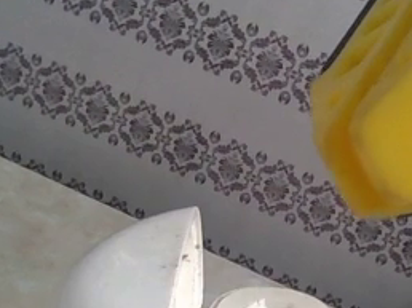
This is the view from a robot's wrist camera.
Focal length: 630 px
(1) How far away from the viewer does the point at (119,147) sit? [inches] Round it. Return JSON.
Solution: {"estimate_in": 31}
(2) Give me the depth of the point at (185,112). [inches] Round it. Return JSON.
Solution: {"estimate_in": 30}
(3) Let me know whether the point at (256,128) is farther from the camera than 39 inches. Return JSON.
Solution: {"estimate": false}
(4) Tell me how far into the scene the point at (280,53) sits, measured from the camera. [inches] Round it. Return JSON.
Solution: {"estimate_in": 28}
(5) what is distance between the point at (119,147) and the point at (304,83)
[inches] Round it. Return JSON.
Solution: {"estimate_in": 10}
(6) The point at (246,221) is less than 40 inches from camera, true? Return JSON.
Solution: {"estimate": true}
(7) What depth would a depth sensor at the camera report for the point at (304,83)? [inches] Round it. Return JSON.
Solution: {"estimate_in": 28}
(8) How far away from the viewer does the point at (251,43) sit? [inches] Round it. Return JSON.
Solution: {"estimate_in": 28}
